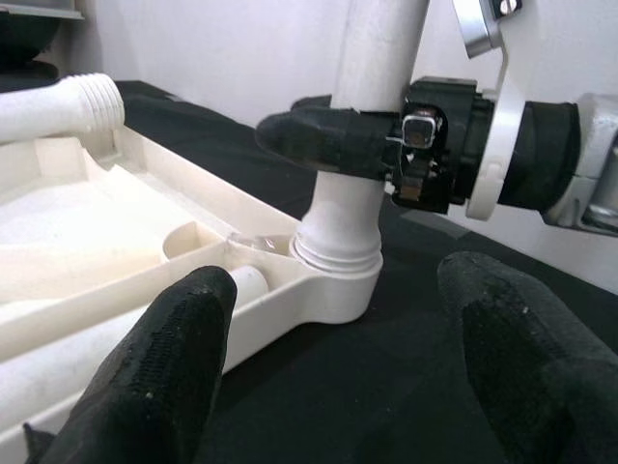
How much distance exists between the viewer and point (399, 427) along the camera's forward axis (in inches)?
7.95

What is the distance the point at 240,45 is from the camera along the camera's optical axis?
592mm

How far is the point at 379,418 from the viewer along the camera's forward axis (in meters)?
0.206

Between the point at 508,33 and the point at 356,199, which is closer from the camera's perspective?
the point at 508,33

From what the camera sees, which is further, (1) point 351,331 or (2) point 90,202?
(2) point 90,202

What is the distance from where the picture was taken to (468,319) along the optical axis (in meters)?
0.082

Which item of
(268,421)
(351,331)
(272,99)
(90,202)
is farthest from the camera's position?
(272,99)

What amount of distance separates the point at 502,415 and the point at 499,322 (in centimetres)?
1.6

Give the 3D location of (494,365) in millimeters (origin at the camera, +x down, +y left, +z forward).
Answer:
(24, -34, 72)

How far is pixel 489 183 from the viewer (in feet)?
0.526

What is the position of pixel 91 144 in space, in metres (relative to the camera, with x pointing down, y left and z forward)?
(-0.085, 0.212, 0.380)

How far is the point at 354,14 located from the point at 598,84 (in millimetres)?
242

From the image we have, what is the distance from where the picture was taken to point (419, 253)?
1.181 ft

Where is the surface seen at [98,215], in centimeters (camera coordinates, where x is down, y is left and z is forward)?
(-1.4, 17.5, 32.3)

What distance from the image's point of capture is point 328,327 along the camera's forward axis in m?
0.256

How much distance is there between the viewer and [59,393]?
0.151 metres

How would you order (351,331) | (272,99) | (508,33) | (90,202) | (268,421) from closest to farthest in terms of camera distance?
1. (508,33)
2. (268,421)
3. (351,331)
4. (90,202)
5. (272,99)

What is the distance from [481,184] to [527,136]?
0.026m

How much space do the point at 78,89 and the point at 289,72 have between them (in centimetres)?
27.2

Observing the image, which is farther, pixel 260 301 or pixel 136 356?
pixel 260 301

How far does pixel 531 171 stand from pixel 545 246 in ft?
0.827

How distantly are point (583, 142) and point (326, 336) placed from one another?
0.169 metres

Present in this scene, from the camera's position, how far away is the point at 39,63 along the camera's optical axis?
874 millimetres
